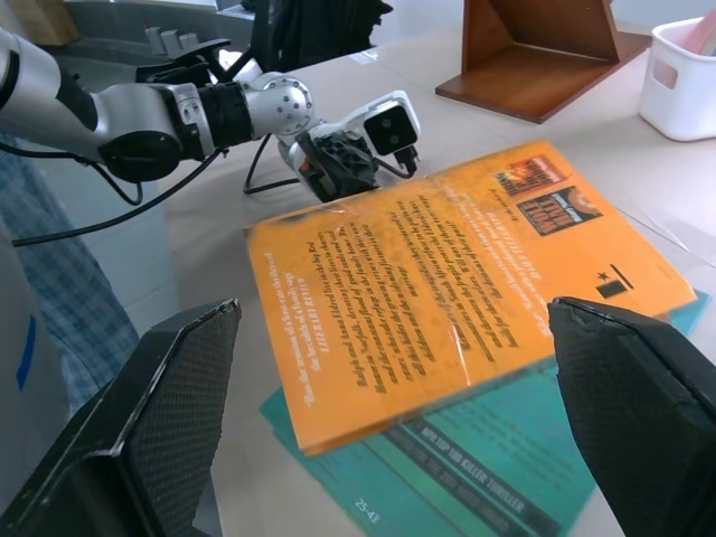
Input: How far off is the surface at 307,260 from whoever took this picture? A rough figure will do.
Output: ~28 cm.
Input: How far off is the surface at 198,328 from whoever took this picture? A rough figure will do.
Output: ~8 cm.
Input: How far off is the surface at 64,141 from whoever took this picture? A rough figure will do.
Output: ~34 cm.
